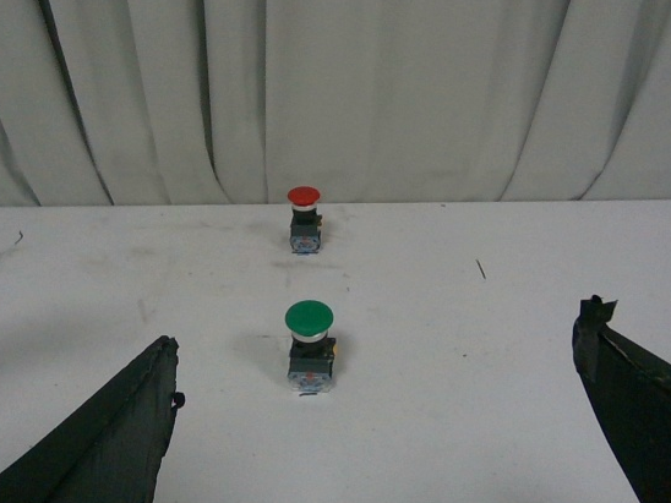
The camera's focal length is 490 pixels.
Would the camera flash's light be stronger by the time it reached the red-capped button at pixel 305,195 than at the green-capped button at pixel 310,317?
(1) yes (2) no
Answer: 2
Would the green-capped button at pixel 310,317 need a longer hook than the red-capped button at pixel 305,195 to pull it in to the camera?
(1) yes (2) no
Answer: 2
